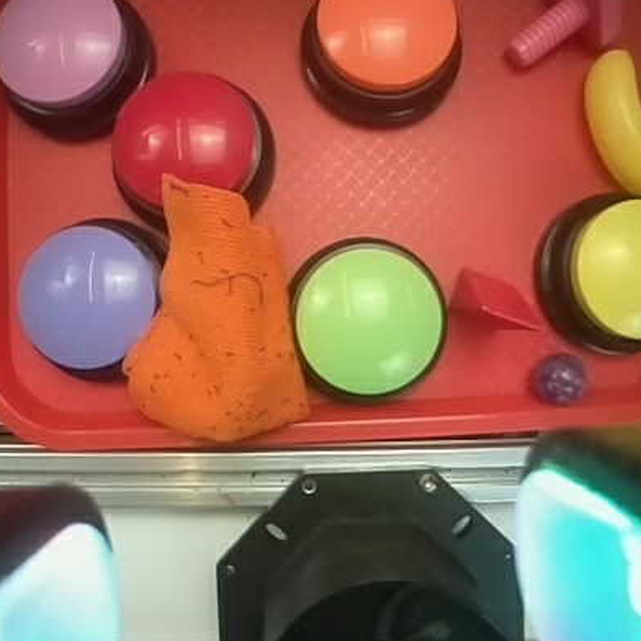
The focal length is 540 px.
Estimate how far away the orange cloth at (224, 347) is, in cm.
25.1
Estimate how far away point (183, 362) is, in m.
0.25
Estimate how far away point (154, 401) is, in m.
0.26
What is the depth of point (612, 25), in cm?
29.2
